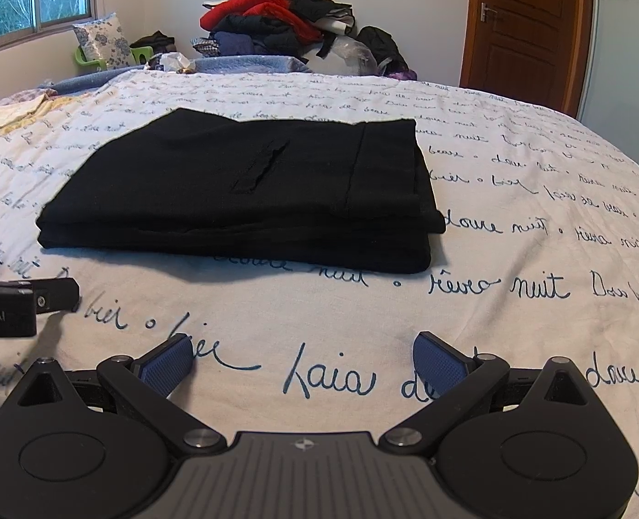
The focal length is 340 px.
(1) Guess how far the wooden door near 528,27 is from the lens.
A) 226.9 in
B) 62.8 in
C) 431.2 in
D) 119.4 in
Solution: B) 62.8 in
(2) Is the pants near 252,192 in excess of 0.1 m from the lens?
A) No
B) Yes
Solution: B) Yes
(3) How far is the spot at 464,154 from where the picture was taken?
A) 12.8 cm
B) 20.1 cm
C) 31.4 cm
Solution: C) 31.4 cm
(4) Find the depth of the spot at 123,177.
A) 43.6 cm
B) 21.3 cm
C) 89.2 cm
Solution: B) 21.3 cm
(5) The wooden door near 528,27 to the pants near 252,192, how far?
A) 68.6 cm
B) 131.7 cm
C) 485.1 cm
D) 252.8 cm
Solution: D) 252.8 cm
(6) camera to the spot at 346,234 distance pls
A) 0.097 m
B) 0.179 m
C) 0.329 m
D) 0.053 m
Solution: B) 0.179 m
